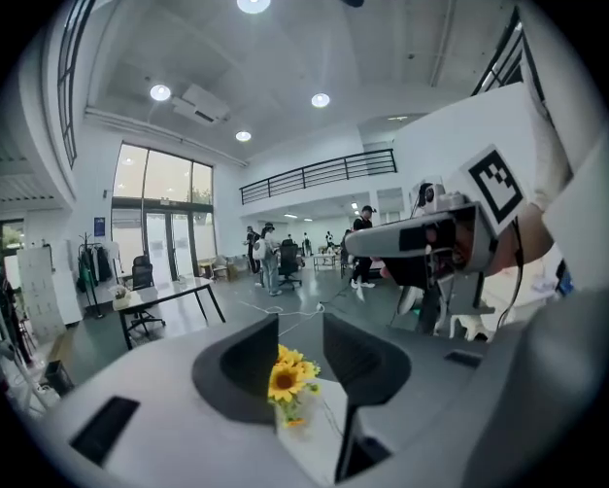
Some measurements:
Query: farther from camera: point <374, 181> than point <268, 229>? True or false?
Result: True
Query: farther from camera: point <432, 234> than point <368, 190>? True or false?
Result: False
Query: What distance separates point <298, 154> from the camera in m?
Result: 4.50 m
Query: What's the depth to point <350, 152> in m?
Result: 3.96 m
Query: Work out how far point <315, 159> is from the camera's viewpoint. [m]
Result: 4.32 m
